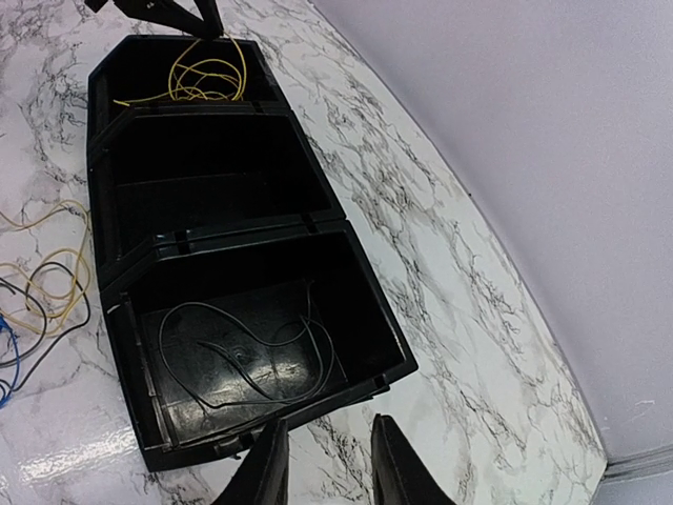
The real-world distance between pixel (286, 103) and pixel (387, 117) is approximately 26.9 centimetres.
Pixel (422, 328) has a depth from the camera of 35.2 centimetres.
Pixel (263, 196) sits 34.4 centimetres from the camera.
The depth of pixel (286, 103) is 31.0 centimetres.
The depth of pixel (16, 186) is 23.3 centimetres.
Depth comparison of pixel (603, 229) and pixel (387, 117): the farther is pixel (387, 117).
